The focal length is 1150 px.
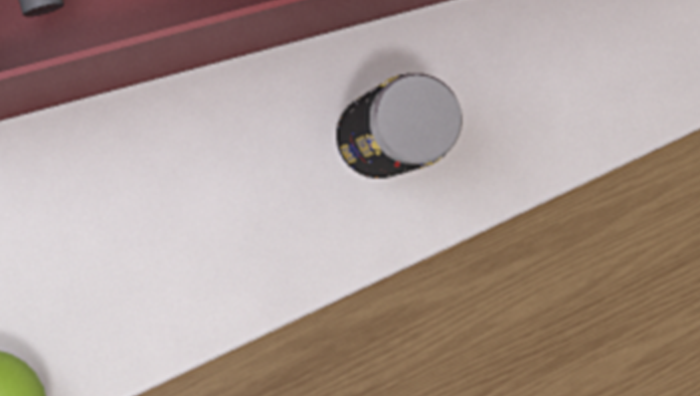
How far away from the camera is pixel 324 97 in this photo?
2.836ft

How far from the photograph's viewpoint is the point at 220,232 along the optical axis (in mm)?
842

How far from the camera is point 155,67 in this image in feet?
2.56

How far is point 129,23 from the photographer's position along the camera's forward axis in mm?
833
